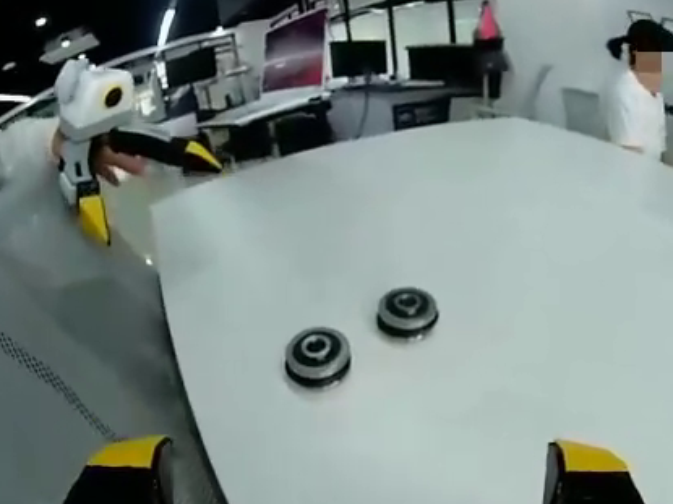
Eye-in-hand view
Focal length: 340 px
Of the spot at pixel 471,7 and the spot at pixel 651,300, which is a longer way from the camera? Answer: The spot at pixel 471,7.
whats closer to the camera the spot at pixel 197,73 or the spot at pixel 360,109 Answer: The spot at pixel 360,109.
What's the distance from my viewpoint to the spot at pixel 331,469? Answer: 0.16 meters.
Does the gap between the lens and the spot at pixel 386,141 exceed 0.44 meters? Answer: Yes.
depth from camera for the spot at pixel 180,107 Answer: 3.14 meters.
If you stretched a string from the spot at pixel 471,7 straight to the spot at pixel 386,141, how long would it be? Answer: 2.85 meters.
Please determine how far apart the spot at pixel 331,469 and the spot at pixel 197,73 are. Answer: 3.60 meters.
